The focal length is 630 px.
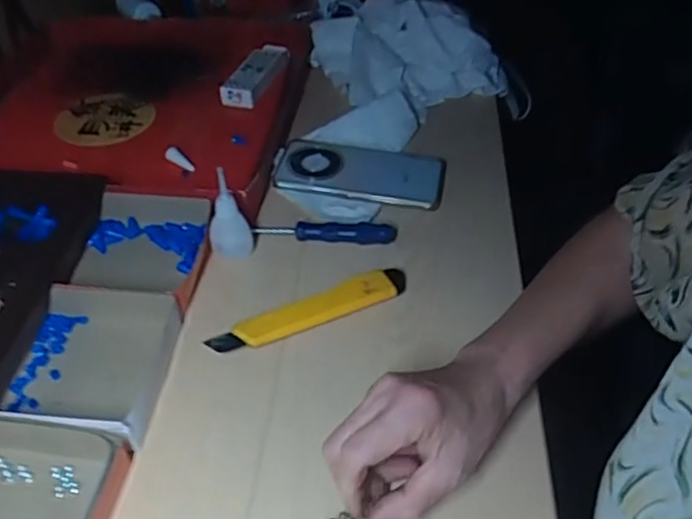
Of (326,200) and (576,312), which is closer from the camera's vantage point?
(576,312)

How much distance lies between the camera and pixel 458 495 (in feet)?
1.32

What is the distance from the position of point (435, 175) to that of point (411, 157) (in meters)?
0.05

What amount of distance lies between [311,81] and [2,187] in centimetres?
38.7

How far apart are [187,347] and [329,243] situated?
0.16 m

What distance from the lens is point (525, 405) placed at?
423 millimetres

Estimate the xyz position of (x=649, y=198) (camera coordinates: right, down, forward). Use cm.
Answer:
(22.1, -4.5, 46.0)

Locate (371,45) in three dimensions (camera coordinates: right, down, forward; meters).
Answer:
(0.030, -0.258, 0.758)

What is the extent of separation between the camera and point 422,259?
1.898ft

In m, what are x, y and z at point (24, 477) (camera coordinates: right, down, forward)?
(-0.210, 0.143, 0.412)

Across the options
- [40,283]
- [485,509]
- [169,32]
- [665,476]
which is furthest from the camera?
[169,32]

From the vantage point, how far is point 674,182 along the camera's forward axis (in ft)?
1.49

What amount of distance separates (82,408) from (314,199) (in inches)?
10.96

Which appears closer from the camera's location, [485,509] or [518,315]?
[485,509]

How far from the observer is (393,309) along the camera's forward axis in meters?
0.51

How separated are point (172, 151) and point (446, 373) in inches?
15.21

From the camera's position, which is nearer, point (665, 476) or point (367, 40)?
point (665, 476)

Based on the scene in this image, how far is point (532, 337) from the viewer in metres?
0.44

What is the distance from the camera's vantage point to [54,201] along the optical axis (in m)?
0.57

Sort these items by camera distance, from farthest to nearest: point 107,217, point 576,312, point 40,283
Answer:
point 107,217
point 40,283
point 576,312

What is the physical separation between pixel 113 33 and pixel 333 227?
486 millimetres

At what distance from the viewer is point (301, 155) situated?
645mm

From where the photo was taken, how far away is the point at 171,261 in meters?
0.55
